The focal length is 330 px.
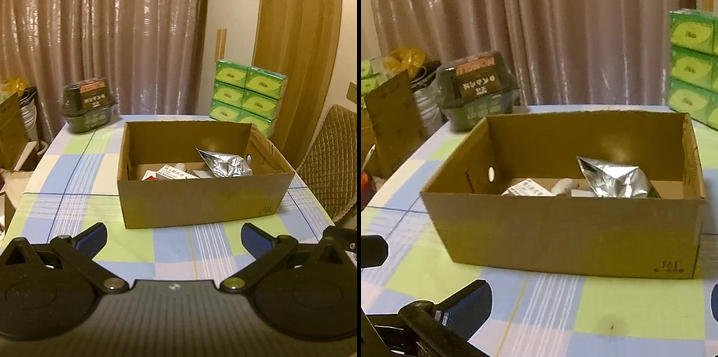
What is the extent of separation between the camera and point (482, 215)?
392 millimetres

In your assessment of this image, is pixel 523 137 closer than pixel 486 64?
Yes

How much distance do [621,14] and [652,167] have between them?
3.983ft

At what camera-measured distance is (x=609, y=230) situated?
351 mm

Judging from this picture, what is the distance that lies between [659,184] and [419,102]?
4.654 feet

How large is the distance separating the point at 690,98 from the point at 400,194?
2.173ft

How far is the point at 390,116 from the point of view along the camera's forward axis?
1.388 meters

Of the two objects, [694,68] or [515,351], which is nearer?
[515,351]

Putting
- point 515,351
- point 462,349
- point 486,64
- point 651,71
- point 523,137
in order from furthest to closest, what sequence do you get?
point 651,71
point 486,64
point 523,137
point 515,351
point 462,349

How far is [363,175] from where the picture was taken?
1264 millimetres

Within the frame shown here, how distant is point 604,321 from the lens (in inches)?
13.64

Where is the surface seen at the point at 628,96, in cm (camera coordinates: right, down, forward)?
(44.4, -42.7, 164.8)

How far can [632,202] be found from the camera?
1.050 feet

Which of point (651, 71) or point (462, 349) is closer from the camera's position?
point (462, 349)

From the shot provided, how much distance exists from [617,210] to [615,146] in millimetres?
218

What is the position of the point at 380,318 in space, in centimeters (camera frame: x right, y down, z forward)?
(-4.6, 3.7, 8.0)

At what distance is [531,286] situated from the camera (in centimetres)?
41.1

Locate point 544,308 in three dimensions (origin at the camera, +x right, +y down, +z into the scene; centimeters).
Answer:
(0.3, 15.3, 38.0)

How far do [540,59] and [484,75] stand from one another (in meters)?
0.993

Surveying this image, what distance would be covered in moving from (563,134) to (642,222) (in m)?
0.249

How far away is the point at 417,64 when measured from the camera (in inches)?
66.62

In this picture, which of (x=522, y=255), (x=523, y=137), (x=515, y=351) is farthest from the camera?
(x=523, y=137)

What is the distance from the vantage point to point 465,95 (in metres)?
0.784
